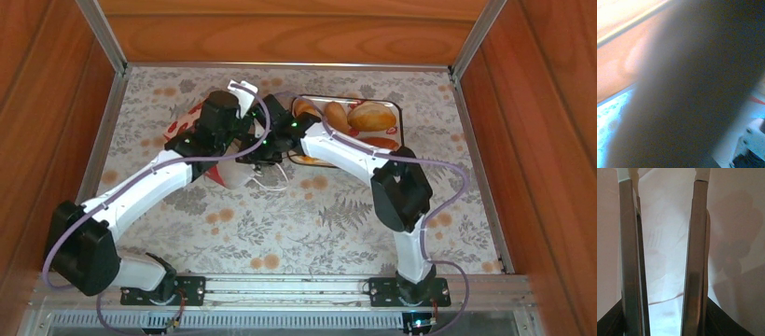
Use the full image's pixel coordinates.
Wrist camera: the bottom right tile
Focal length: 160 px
In the gripper's forward direction, the gap from the tips to the white bag located at (664,250) measures 13.9 centimeters.
